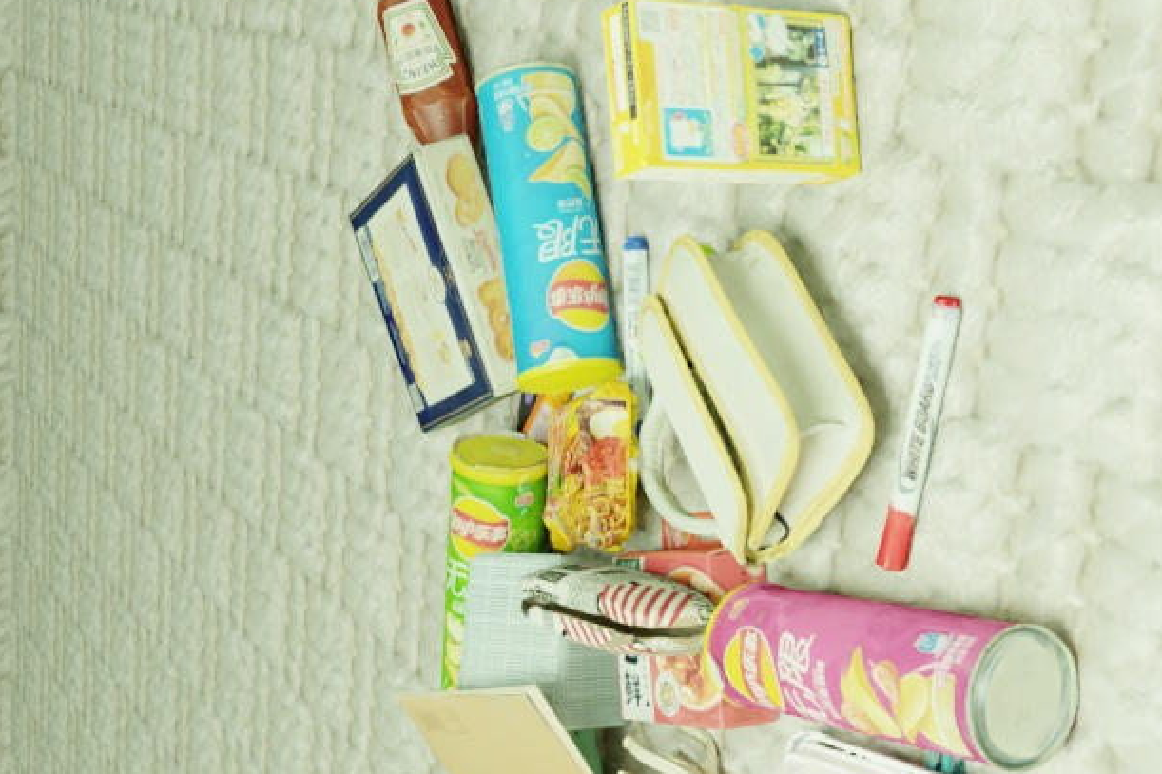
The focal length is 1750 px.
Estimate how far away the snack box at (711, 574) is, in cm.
105.3
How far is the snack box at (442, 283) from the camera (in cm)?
126.7
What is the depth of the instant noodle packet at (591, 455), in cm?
113.1
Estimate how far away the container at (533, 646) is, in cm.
114.6
